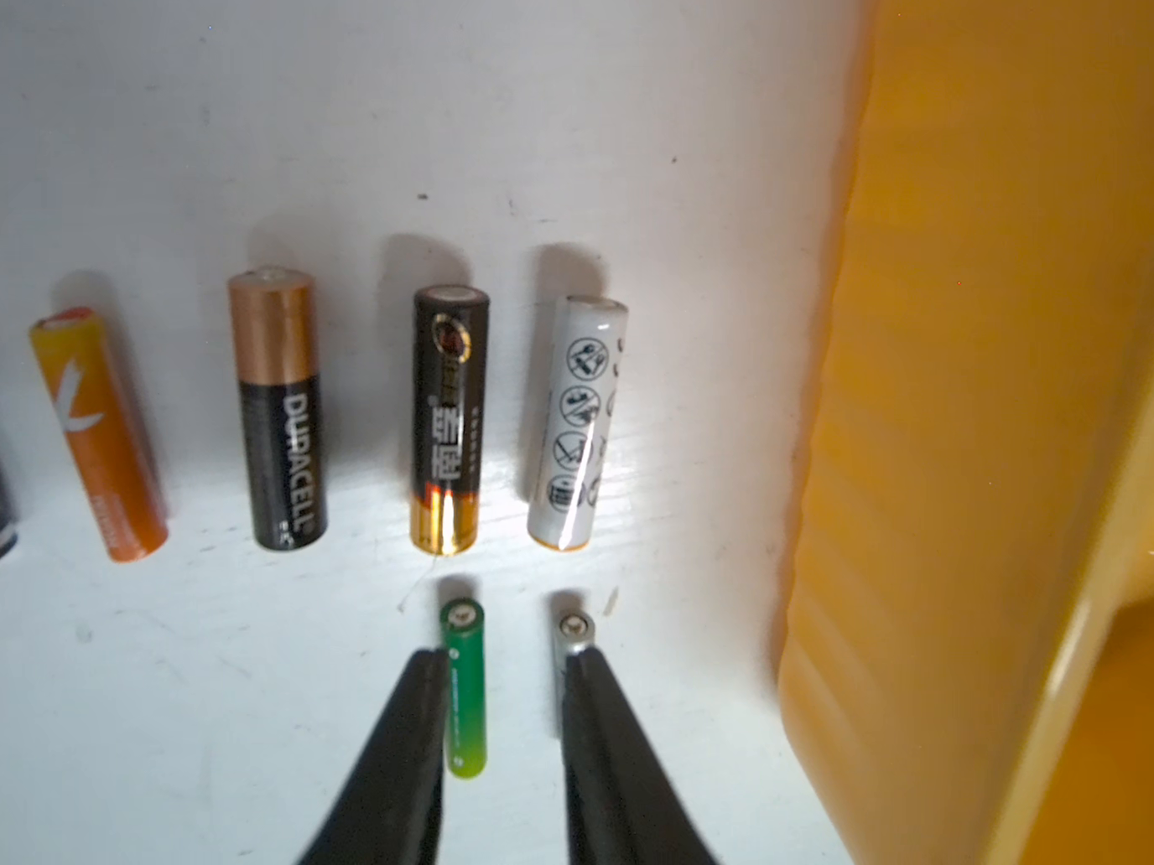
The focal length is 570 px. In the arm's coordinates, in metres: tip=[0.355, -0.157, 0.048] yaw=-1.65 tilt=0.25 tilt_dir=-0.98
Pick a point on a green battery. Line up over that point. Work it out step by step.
Green battery: pixel (460, 615)
Spot straight below the gripper: (481, 541)
Error right in the image ≈ -0.006 m
Error up in the image ≈ -0.015 m
Image right, in the arm's axes = (cos(yaw), sin(yaw)) = (cos(-1.65), sin(-1.65)) = (-0.079, -0.997)
Image up, in the arm's axes = (-sin(yaw), cos(yaw)) = (0.997, -0.079)
Move = error right × image right + error up × image up = -0.006 × (-0.079, -0.997) + (-0.015) × (0.997, -0.079) = (-0.014, 0.007) m
Target = tip + move = (0.355, -0.157) + (-0.014, 0.007) = (0.341, -0.150) m
Distance to move = √((-0.014)² + 0.007²) = 0.016 m
Lined up before the move (within 0.02 m)? 0.016 < 0.02, so yes
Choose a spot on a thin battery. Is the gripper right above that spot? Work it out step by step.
Thin battery: pixel (448, 308)
Spot straight below the gripper: (481, 541)
Error right in the image ≈ -0.006 m
Error up in the image ≈ 0.054 m
Image right, in the arm's axes = (cos(yaw), sin(yaw)) = (cos(-1.65), sin(-1.65)) = (-0.079, -0.997)
Image up, in the arm's axes = (-sin(yaw), cos(yaw)) = (0.997, -0.079)
Move = error right × image right + error up × image up = -0.006 × (-0.079, -0.997) + 0.054 × (0.997, -0.079) = (0.054, 0.002) m
Target = tip + move = (0.355, -0.157) + (0.054, 0.002) = (0.409, -0.155) m
Distance to move = √(0.054² + 0.002²) = 0.054 m
Lined up (within 0.02 m)? 0.054 ≥ 0.02, so no
